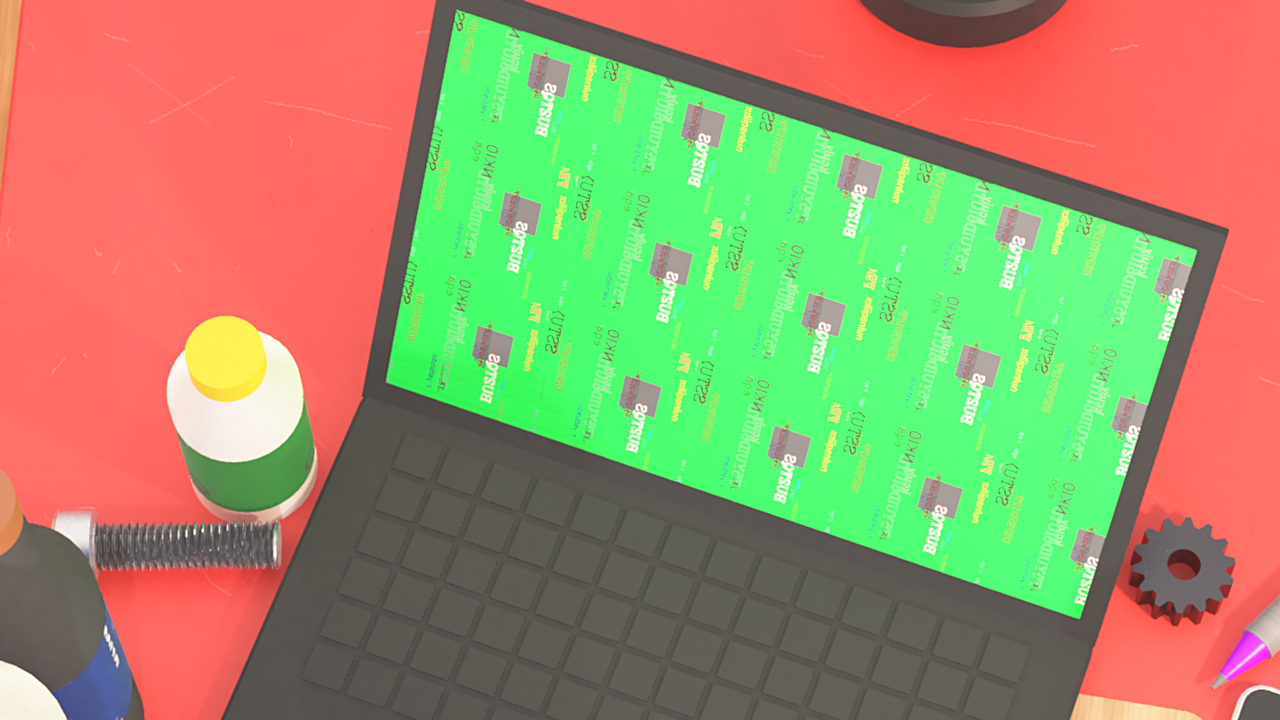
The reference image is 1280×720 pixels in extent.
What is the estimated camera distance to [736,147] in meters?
1.47

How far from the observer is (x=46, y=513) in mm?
1574

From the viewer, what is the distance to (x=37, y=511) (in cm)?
157.4

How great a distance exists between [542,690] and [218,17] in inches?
13.38

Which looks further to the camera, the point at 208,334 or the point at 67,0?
the point at 67,0

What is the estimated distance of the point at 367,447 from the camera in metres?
1.57

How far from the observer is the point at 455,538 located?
1553mm

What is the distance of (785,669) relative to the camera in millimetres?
1528

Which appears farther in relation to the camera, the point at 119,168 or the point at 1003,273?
the point at 119,168

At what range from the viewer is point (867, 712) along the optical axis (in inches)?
59.85

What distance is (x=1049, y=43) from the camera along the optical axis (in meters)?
1.66

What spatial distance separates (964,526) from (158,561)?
31.8 cm

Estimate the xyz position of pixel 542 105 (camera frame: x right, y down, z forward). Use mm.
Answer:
(-37, -97, 1489)

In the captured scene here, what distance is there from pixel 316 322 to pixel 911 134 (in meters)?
0.29

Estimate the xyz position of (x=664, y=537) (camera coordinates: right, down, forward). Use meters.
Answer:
(0.010, 0.070, 1.552)

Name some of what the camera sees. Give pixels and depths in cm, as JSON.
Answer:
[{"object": "gear", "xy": [1173, 589], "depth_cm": 153.9}, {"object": "bottle", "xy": [242, 422], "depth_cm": 149.2}]
